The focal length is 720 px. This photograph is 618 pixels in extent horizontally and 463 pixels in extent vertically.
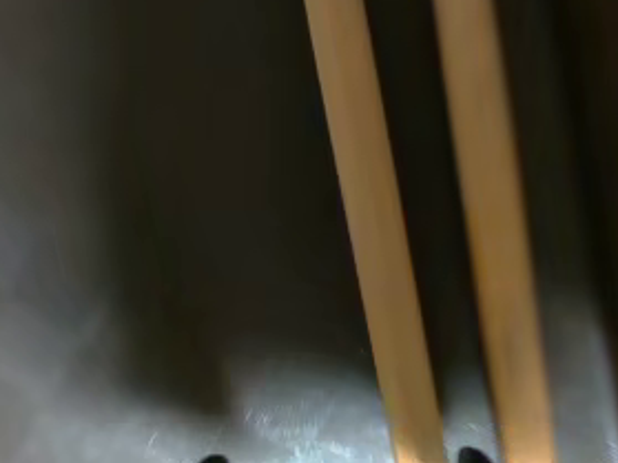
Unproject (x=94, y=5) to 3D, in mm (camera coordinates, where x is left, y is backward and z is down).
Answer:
(28, -97, -30)

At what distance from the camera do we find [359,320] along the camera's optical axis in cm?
10.4

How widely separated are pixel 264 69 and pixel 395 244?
1.16 inches

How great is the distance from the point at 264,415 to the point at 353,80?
51 millimetres

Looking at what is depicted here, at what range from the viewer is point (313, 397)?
106mm

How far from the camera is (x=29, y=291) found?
0.10 m

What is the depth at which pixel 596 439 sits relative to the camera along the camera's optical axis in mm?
105

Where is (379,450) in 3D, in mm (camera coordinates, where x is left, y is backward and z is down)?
(-11, -108, 33)

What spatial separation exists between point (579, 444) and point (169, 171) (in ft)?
0.24

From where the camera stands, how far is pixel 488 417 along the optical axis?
99 mm

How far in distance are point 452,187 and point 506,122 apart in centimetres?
1.2

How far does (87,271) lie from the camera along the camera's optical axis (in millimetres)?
104

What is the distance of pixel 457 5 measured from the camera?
0.285 feet

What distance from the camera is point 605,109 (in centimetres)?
9.7

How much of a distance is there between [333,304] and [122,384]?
0.03 metres

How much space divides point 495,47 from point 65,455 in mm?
86

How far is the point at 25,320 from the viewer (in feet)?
0.35

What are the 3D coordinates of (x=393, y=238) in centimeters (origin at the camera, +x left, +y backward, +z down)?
(-1.1, -9.3, 0.1)
